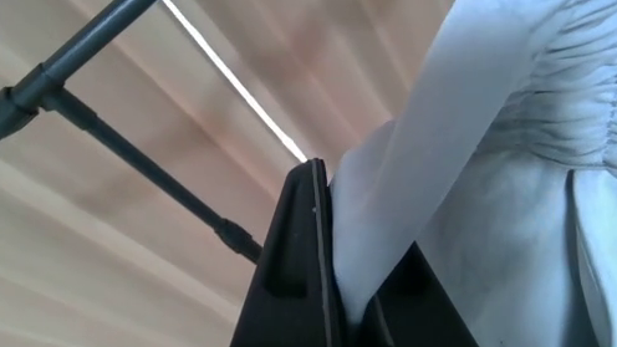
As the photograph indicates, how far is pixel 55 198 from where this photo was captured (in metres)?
0.70

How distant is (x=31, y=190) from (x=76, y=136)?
0.13 m

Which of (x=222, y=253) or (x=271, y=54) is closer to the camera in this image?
(x=271, y=54)

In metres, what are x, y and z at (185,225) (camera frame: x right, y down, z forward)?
(-0.262, 0.110, 0.843)

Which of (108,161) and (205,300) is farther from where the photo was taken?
(205,300)

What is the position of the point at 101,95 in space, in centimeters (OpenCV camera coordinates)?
(-32.8, -12.4, 63.0)

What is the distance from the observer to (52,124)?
0.64m

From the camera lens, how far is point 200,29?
610 mm

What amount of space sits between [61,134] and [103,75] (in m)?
0.12

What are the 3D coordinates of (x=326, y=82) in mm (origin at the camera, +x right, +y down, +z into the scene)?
(30, -166, 748)

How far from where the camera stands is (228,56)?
64.4 cm

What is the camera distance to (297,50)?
69.9 cm

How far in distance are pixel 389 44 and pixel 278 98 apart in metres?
0.23

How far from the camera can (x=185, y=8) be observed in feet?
1.92

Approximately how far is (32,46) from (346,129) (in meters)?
0.54

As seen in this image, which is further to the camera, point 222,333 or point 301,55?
point 222,333

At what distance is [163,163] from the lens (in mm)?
723

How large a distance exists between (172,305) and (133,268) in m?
0.18

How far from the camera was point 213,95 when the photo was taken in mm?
689

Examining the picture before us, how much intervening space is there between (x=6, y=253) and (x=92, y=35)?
24.01 inches

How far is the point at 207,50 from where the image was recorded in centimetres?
63.1
